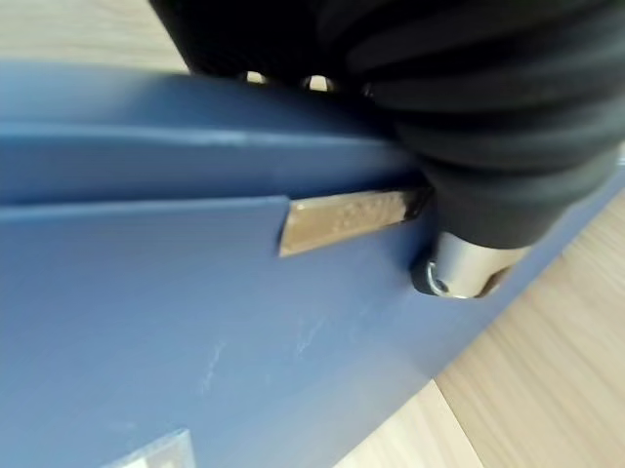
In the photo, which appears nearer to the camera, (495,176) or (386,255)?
(495,176)

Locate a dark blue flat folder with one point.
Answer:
(196, 321)

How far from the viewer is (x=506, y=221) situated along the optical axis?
6.1 centimetres

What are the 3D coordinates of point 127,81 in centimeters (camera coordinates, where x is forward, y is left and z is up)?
(4.8, 3.0, 2.6)

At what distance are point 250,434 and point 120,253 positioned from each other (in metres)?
0.092

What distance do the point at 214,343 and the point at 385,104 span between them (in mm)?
65

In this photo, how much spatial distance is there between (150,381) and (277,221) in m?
0.048

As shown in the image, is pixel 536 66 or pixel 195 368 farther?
pixel 195 368

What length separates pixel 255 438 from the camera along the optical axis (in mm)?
116

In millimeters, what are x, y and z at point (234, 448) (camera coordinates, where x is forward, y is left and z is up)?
(110, 31, -73)

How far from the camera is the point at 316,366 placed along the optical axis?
0.108m

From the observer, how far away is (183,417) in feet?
0.276

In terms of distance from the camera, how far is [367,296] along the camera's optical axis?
98 mm

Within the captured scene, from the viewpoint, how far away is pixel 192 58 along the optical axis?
72mm

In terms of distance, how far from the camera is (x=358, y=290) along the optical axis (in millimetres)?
92

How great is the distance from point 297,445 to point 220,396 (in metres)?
0.081

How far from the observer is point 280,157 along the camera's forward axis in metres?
0.053

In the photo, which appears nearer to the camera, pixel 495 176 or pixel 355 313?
pixel 495 176
